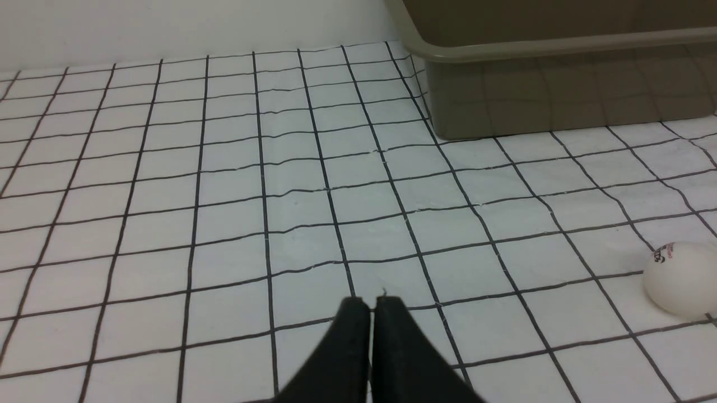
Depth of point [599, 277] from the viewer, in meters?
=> 0.307 m
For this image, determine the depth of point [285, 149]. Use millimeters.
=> 415 mm
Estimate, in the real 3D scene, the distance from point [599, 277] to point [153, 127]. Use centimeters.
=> 36.9 cm
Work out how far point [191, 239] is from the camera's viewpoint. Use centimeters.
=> 33.8 cm
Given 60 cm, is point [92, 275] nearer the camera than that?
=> yes
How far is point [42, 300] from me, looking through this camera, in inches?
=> 11.9 in
